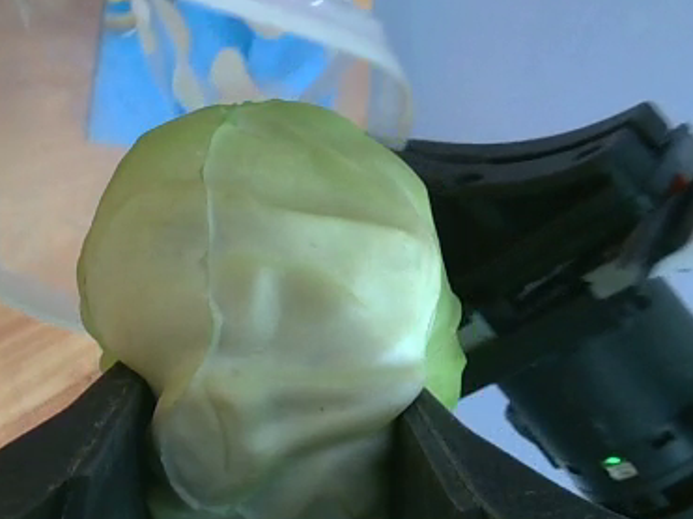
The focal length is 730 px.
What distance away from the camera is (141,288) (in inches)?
4.53

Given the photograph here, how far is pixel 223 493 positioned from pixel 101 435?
2.4 centimetres

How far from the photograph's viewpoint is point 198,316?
112 mm

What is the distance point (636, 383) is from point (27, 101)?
32.2cm

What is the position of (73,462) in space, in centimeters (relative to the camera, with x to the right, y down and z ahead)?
(-3.4, 2.5, 8.7)

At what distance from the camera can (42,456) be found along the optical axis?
87mm

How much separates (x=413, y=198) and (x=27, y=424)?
36.5 cm

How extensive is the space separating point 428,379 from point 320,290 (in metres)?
0.028

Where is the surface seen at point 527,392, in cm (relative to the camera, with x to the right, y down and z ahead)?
(5.0, 3.7, 20.8)

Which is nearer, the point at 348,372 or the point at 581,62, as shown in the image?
the point at 348,372

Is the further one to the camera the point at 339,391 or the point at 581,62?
the point at 581,62

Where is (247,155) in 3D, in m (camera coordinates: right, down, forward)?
(-0.016, -0.017, 0.119)

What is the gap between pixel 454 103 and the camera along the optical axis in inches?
28.53

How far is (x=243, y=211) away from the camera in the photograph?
0.378 ft

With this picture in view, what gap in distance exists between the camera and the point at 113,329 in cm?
11.9

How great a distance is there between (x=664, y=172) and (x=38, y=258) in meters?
0.328

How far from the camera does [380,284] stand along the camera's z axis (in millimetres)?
117

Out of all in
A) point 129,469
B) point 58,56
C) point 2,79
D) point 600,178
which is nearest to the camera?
point 129,469

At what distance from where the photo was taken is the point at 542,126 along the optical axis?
27.21 inches

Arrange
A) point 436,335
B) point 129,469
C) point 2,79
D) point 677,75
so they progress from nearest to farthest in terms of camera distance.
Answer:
1. point 129,469
2. point 436,335
3. point 2,79
4. point 677,75

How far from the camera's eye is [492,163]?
0.704 feet

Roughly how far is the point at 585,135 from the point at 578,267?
0.043 m

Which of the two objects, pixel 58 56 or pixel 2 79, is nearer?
pixel 2 79
